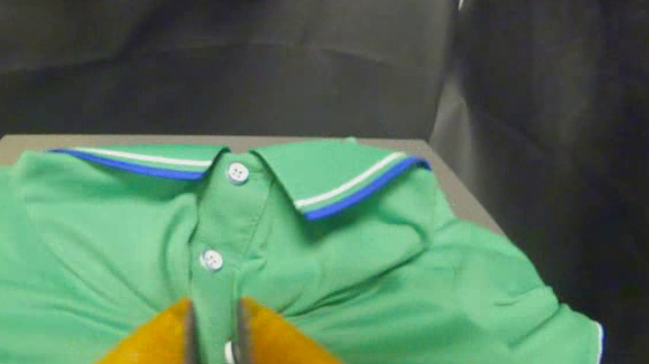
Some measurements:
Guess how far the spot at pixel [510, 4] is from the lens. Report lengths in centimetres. roughly 38.7 cm
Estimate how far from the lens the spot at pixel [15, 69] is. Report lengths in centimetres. roughly 42.6 cm
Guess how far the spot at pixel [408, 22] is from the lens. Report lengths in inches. roughly 22.7 in
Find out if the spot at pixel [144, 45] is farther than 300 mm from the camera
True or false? true
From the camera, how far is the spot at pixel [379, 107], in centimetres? roughly 68.1 cm
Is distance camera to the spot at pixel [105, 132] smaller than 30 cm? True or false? false
